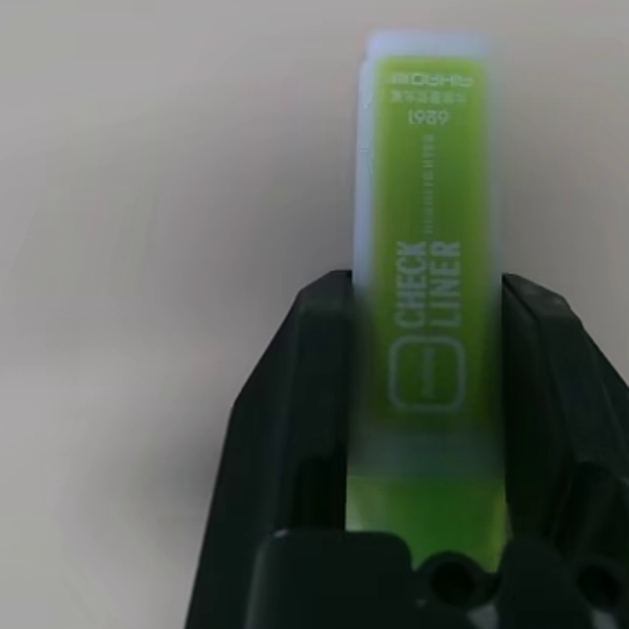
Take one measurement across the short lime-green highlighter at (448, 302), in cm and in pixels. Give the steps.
Real size ≈ 2.1 cm
Opposite edges: (357, 302), (498, 302)
Size in pixels = 498 − 357 = 141 px
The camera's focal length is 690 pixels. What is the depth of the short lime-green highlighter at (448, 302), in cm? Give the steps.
Depth = focal length × real size / size in pixels = 690 × 2.1 / 141 = 10.3 cm
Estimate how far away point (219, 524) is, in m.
0.069
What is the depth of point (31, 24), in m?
0.136
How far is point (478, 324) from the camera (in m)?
0.101
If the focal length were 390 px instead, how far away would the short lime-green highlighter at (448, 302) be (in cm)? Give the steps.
Depth = focal length × real size / size in pixels = 390 × 2.1 / 141 = 5.8 cm
